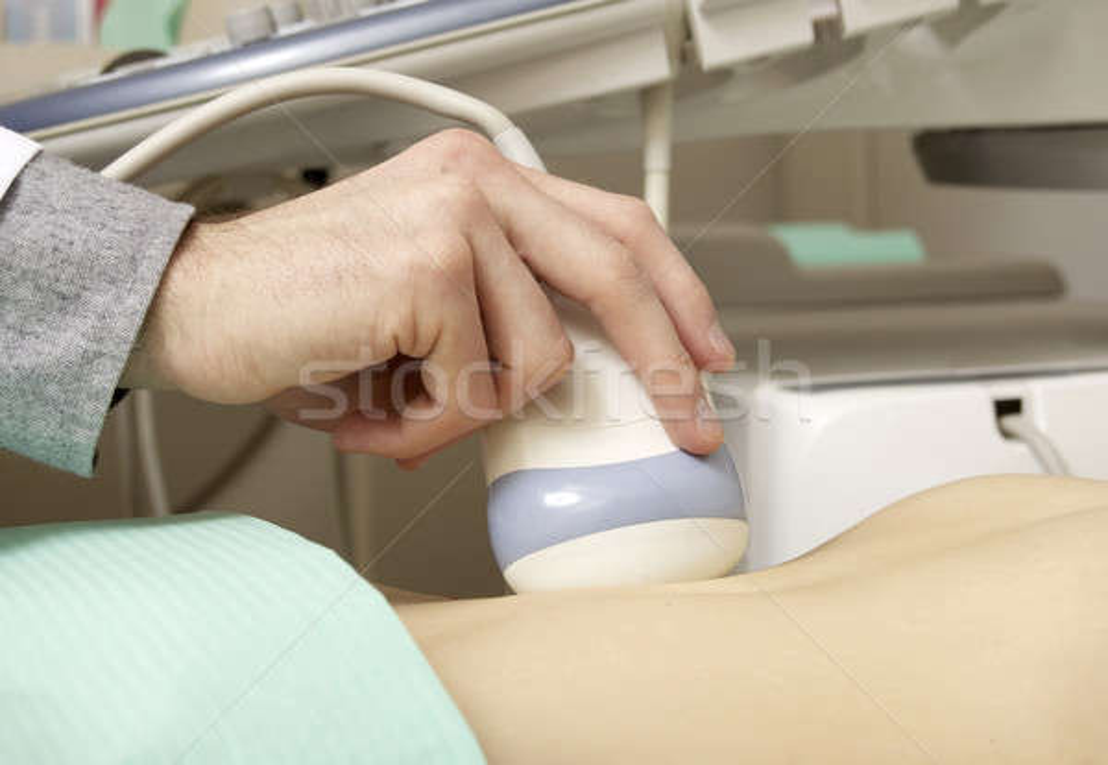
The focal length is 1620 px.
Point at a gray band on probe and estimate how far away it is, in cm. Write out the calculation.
Pixel: (608, 499)
Opposite edges: (490, 518), (739, 479)
Apparent size = √((739 − 490)² + (518 − 479)²) = 252 px
True size ≈ 6.7 cm
Distance from the camera = focal length × true size ÷ apparent size = 1620 × 6.7 ÷ 252 = 43.1 cm
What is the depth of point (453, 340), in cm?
41.7
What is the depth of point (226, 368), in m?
0.412
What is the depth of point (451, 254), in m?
0.410
